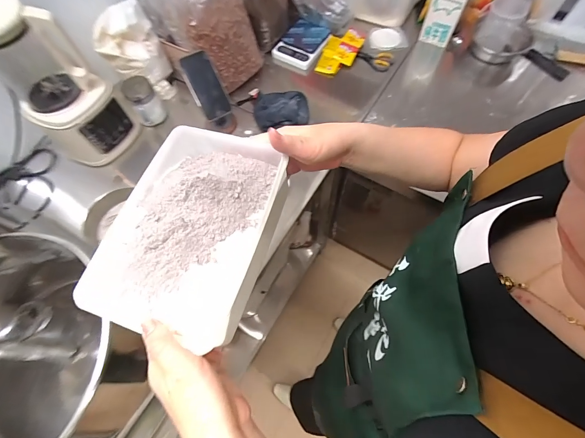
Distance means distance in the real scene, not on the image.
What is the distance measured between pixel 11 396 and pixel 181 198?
46.1 cm

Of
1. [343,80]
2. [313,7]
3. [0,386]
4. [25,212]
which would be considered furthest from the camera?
[343,80]

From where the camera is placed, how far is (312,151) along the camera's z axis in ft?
1.002

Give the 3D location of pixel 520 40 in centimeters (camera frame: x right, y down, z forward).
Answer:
(69.7, -54.6, 89.3)

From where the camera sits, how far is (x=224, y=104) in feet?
2.487

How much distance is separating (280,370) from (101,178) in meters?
1.028

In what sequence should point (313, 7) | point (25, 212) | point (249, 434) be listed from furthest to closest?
point (313, 7)
point (25, 212)
point (249, 434)

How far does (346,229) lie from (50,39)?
1.034m

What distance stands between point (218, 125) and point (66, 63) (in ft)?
1.167

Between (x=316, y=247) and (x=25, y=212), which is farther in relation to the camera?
(x=316, y=247)

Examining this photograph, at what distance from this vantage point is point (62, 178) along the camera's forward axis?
2.700 feet

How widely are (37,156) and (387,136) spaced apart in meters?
0.931

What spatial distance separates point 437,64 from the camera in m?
0.963

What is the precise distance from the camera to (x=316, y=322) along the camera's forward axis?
139.7 centimetres

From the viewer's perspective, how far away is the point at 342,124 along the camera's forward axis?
33.8 cm

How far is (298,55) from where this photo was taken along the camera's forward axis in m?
0.948

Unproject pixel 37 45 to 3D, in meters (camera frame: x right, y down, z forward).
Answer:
(-0.505, -0.344, 0.578)

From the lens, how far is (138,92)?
31.82 inches

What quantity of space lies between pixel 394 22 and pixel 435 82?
0.248 meters

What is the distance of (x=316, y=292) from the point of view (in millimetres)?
1450

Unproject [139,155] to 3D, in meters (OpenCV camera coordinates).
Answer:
(-0.473, -0.195, 0.901)

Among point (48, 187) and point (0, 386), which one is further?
point (48, 187)
